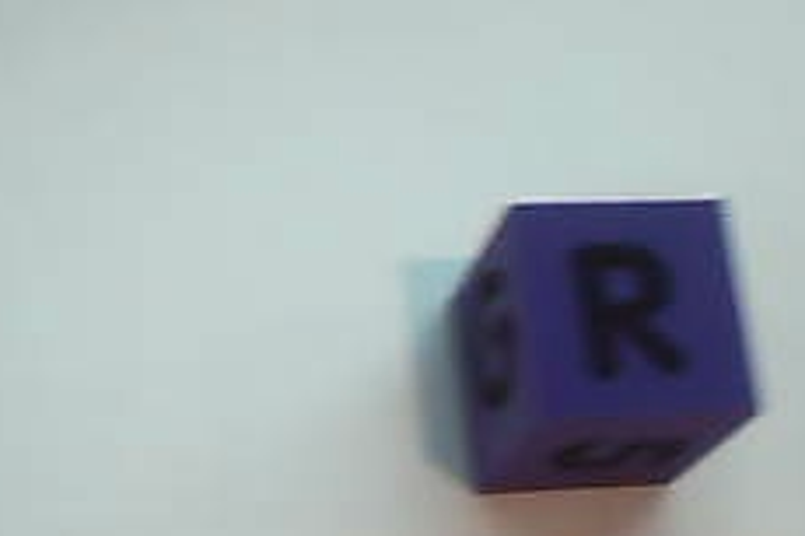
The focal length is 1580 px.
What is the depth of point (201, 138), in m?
0.386
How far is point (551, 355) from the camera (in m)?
0.328
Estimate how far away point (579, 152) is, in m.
0.407
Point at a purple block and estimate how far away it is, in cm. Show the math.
Pixel: (600, 327)
Edges: (457, 351), (744, 335)
Size in the image = √((744 - 457)² + (351 - 335)²) = 287 px
True size ≈ 6.6 cm
Depth = focal length · true size / size in the image = 1580 · 6.6 / 287 = 36.3 cm
